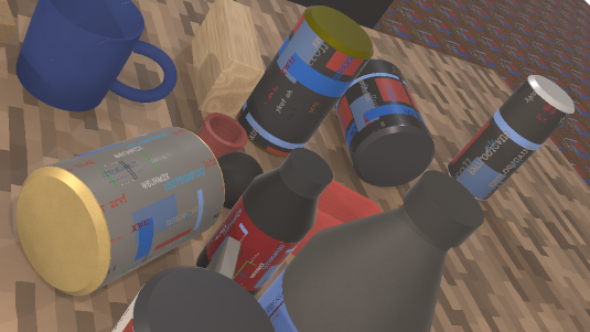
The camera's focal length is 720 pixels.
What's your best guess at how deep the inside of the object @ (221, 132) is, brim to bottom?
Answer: 1.4 cm
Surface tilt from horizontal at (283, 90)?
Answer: 90 deg
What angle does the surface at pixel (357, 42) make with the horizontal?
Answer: 0 deg
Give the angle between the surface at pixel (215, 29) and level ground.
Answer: 90 deg
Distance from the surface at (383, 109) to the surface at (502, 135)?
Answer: 14.4 cm
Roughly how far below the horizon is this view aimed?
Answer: 32 deg
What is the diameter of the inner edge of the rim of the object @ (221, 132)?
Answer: 3.1 cm
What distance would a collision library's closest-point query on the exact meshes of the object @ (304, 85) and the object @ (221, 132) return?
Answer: 1.6 cm
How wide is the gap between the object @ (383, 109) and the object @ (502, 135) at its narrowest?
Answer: 7.7 cm
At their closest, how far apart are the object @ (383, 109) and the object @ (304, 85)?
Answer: 3.6 cm
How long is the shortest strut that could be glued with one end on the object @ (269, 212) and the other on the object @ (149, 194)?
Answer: 0.4 cm
